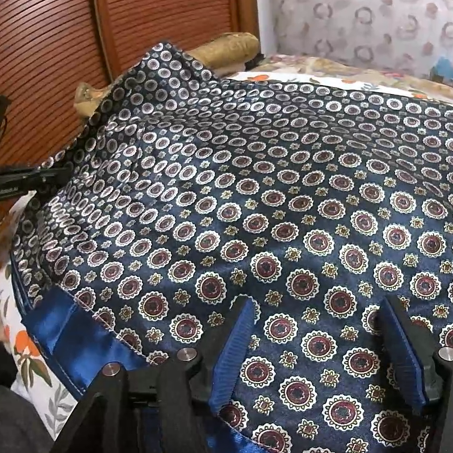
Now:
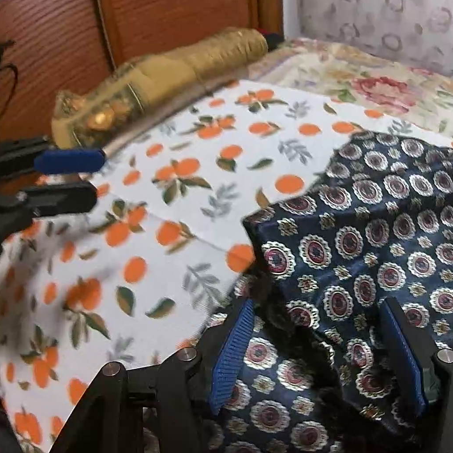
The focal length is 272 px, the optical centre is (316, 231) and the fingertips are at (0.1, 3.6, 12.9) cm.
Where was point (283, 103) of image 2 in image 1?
[278, 82]
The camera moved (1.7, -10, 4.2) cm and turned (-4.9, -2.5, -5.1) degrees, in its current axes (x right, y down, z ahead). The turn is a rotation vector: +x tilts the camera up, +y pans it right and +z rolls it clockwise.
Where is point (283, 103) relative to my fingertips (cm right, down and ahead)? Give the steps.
Same point in image 1: (278, 82)
Lens distortion: too large to triangulate
Depth ~ 28.1 cm
Right of the camera ~ -3.7 cm
Down from the camera ~ -14.4 cm
From the fingertips = (right, down, depth) - fingertips = (-3.7, -14.4, 28.1) - (0.1, 3.6, 12.9) = (-3.8, -18.0, 15.2) cm
Between the fingers? no
